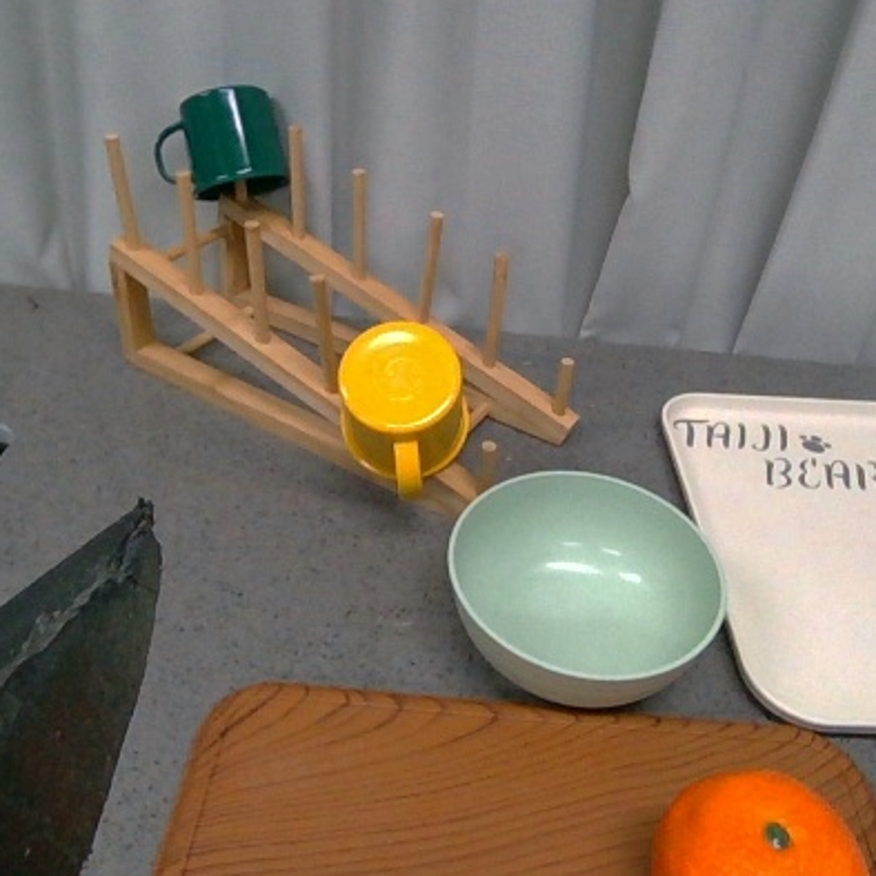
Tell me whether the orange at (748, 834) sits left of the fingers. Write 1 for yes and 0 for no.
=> 0
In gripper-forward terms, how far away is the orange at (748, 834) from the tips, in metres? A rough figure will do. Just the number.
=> 0.11
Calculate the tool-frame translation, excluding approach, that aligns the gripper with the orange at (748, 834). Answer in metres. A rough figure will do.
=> right 0.10; down 0.22
